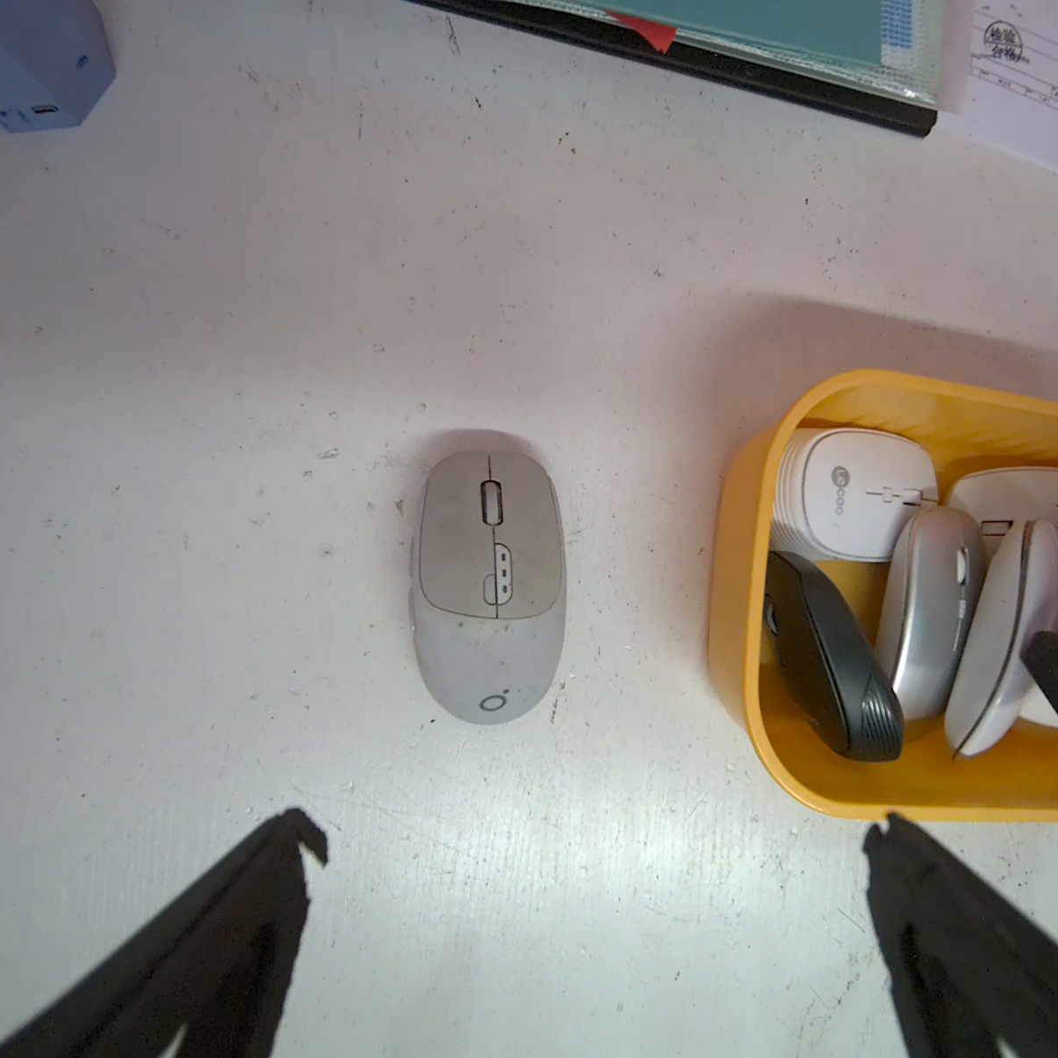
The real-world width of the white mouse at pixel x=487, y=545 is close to 6.0 cm.
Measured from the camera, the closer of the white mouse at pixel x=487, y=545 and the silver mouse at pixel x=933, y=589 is the white mouse.
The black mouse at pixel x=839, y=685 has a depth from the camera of 23.6 cm.
